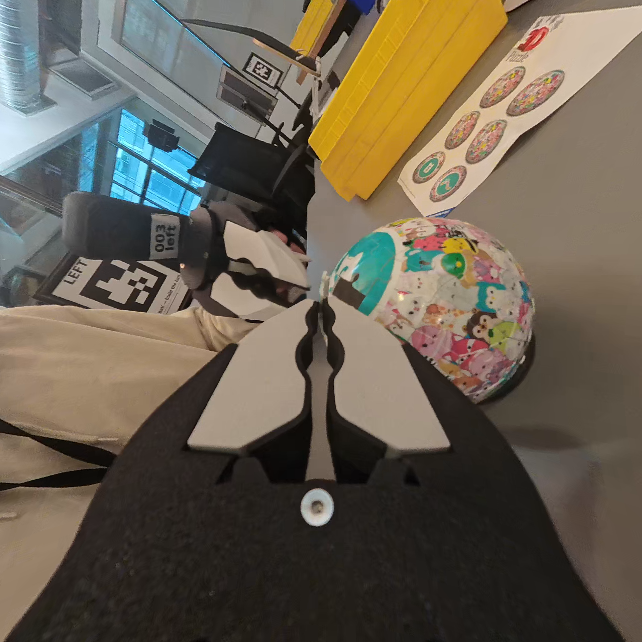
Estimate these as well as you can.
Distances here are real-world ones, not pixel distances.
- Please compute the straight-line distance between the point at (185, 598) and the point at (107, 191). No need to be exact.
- 560 cm
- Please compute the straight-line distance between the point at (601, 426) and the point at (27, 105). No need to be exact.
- 456 cm
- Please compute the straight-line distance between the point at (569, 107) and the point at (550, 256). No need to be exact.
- 15 cm
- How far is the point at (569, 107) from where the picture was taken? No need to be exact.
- 23 cm
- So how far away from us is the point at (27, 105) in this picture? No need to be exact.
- 269 cm
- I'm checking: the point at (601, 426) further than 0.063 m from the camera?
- Yes
